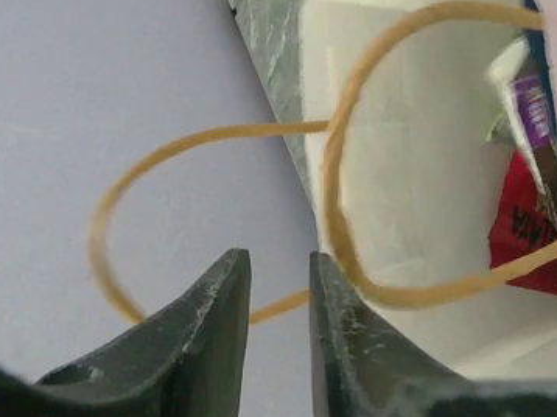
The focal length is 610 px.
Input: Distance from the end of the fingers to the paper bag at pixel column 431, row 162, please. I need it in centimetres. No need to be exact.
Output: 12 cm.
